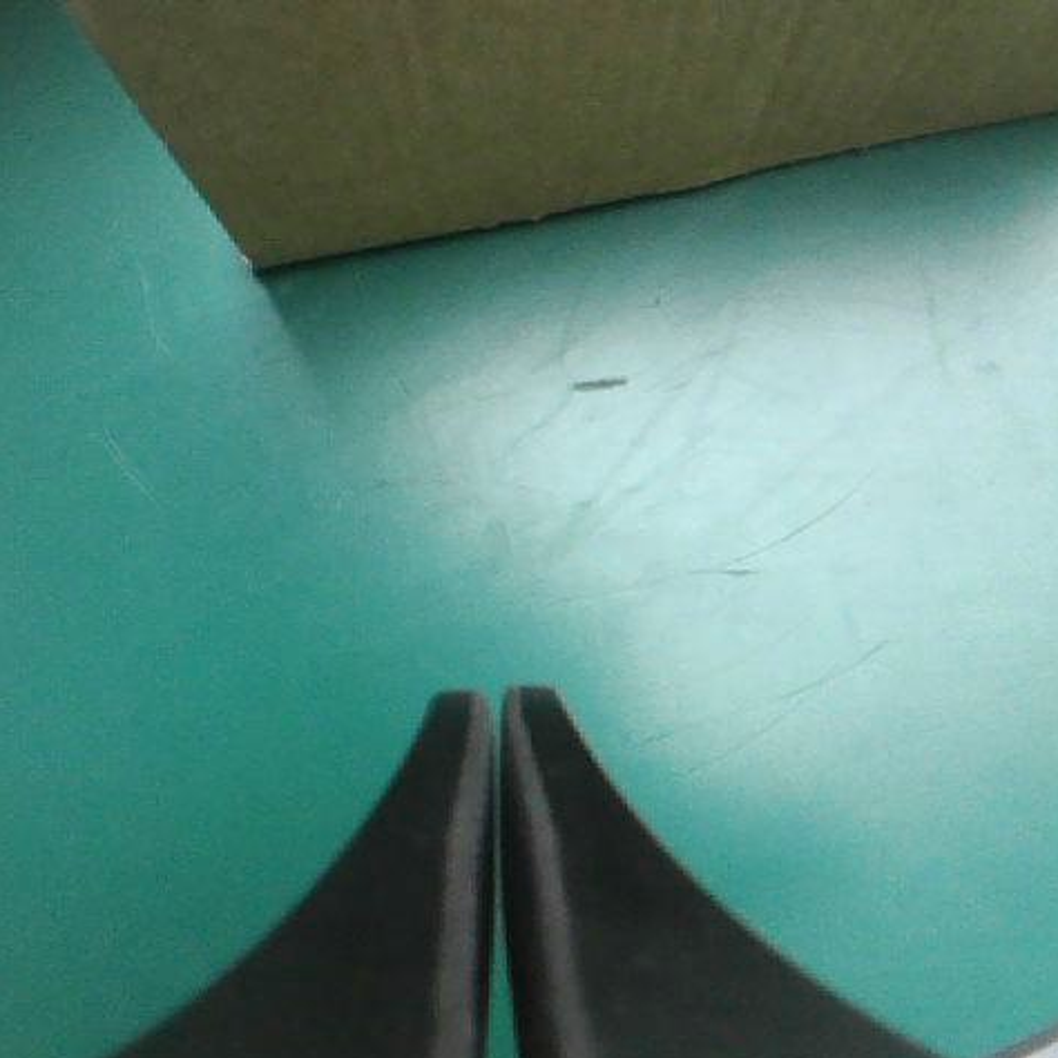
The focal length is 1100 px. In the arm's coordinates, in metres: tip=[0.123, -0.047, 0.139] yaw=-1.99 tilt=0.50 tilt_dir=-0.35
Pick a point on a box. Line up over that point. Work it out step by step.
Box: at (630, 114)
Where the gripper would land: (514, 718)
Gap right in the picture ≈ 0.021 m
Gap up in the picture ≈ 0.095 m
Picture right, in the arm's axes = (cos(yaw), sin(yaw)) = (cos(-1.99), sin(-1.99)) = (-0.407, -0.913)
Picture up, in the arm's axes = (-sin(yaw), cos(yaw)) = (0.913, -0.407)
Move = gap right · picture right + gap up · picture up = 0.021 · (-0.407, -0.913) + 0.095 · (0.913, -0.407) = (0.078, -0.058) m
Goal = tip + move = (0.123, -0.047) + (0.078, -0.058) = (0.201, -0.105) m
Length of the move = √(0.078² + (-0.058)²) = 0.097 m
Already lined up (within 0.02 m)? 0.097 ≥ 0.02, so no
